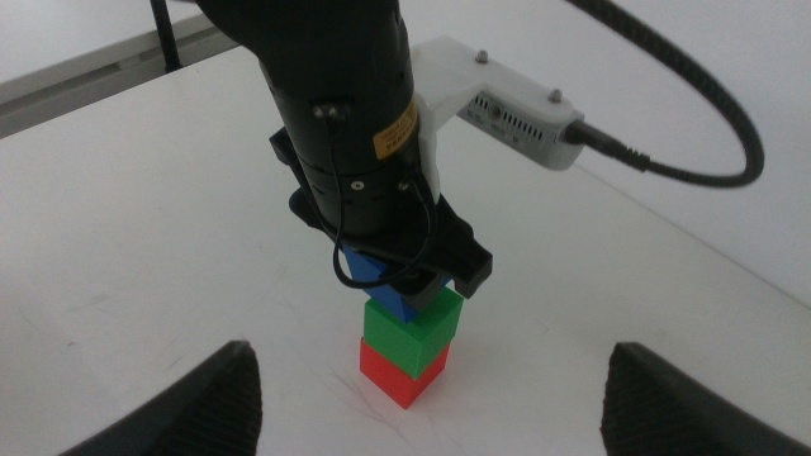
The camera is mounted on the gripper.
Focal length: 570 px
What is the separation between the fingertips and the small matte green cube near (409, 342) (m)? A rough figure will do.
0.26
